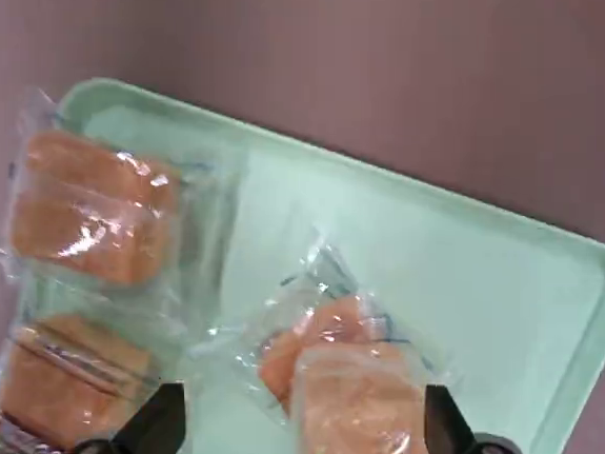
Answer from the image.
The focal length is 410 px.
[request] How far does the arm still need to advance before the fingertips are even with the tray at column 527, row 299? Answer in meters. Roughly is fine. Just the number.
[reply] 0.11
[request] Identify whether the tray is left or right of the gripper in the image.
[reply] right
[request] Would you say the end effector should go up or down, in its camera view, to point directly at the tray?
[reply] up
